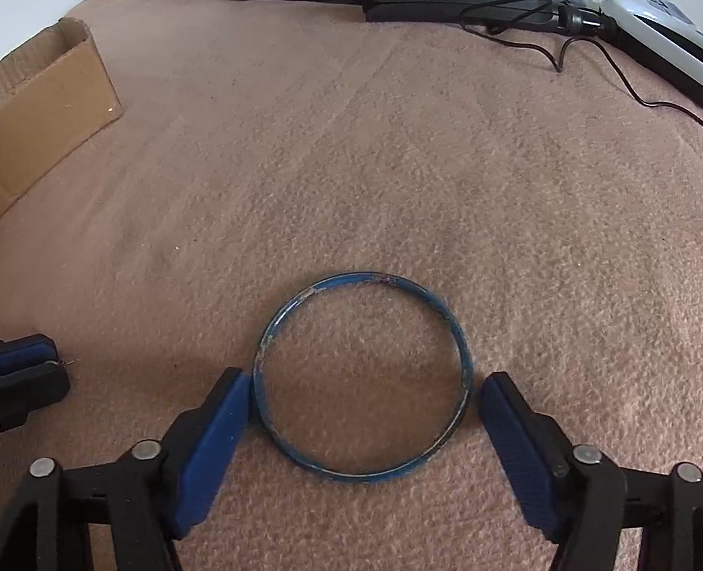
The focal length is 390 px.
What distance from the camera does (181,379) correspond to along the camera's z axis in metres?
0.123

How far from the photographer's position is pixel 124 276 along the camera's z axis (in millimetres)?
146

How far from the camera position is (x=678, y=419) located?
0.100 m

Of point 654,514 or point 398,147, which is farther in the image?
point 398,147

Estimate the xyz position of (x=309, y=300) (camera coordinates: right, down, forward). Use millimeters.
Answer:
(-15, 5, 135)

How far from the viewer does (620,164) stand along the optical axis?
6.43 inches

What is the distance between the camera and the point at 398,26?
0.244 meters

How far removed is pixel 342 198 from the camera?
158 millimetres

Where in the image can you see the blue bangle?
[361, 378]

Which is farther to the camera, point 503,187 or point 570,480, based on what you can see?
point 503,187

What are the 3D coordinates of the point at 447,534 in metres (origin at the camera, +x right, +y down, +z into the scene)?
(0.027, 0.073, 0.094)

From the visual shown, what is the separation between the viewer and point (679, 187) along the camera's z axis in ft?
0.506

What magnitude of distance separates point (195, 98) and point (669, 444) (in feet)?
0.972

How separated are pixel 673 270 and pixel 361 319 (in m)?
0.142

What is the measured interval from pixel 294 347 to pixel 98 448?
8.5 cm

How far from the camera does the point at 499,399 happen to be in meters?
0.098

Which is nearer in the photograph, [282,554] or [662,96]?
[282,554]

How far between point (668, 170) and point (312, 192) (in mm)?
200
